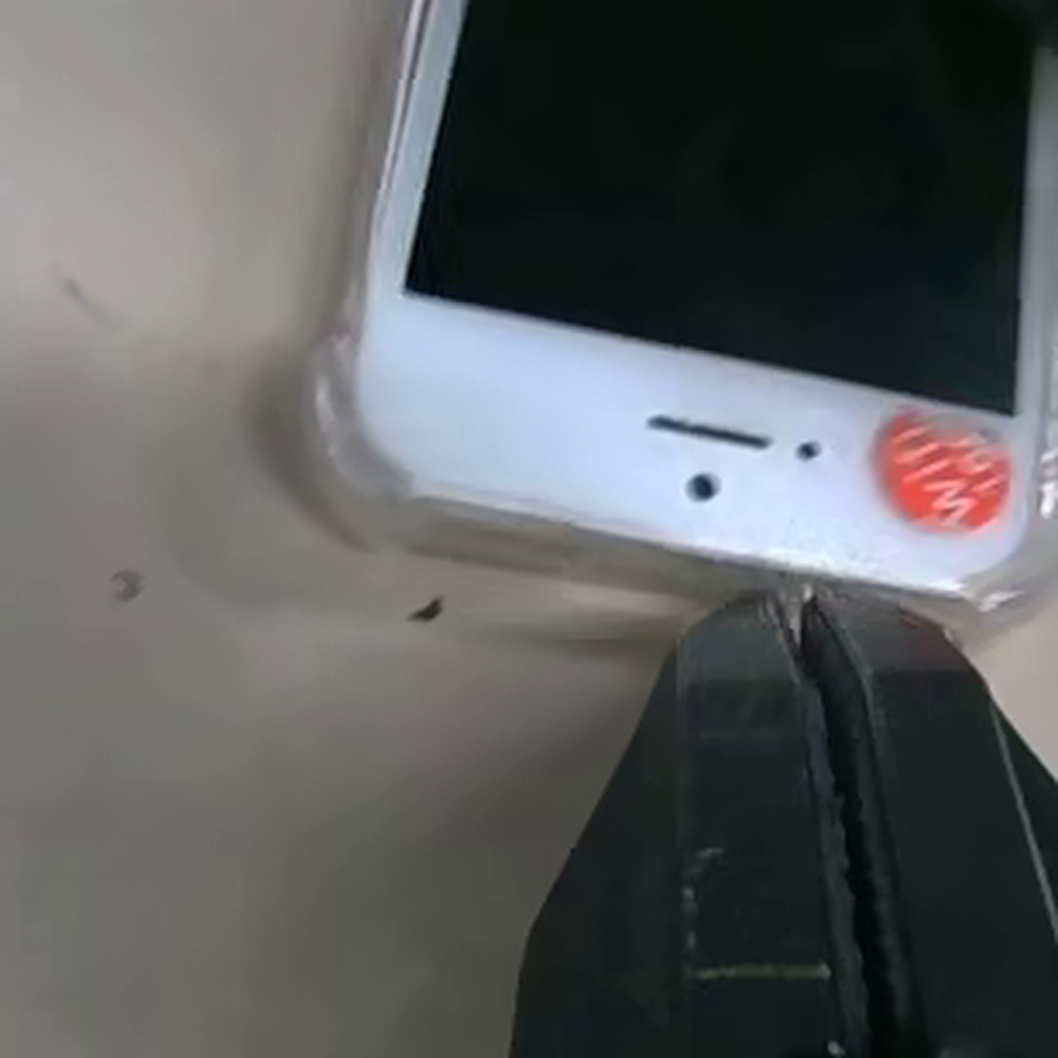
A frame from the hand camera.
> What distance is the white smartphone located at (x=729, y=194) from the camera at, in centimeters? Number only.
11.0
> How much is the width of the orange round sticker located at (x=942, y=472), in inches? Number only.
0.4
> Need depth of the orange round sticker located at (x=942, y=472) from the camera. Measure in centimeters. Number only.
10.9
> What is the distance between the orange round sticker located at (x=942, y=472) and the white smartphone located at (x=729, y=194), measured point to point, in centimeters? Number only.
2.8
